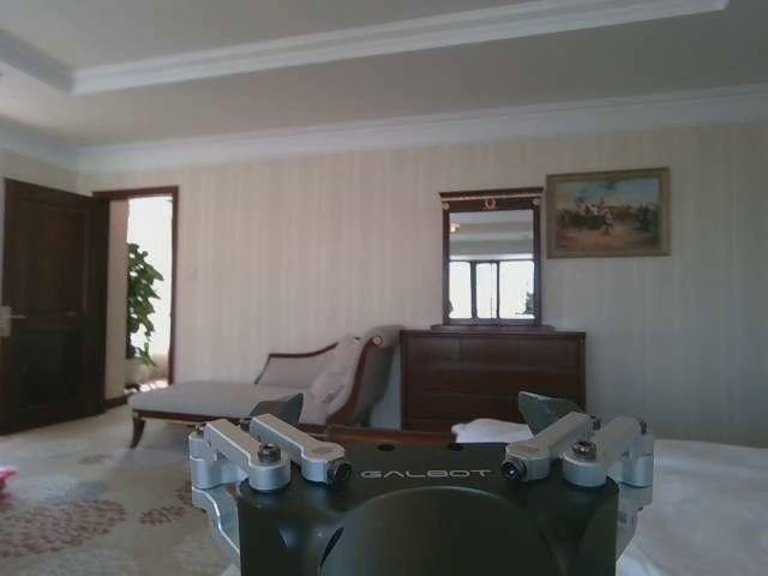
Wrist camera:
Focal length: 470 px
Determine whether the painting @ (601, 213) is wider than 1.8 m.
Answer:
No.
Please estimate how far the fabric @ (702, 527) lies from the wooden dresser @ (465, 375). Measure in metres. Tell me briefly.
Answer:
approx 2.2 m
Depth of the painting @ (601, 213) from the viewer? Measure in metres. Tell me briefly.
Answer:
Estimated at 3.4 m.
Which one's nearer, the wooden dresser @ (465, 375) or the fabric @ (702, 527)? Answer in a sentence.
Answer:
The fabric is nearer the lens.
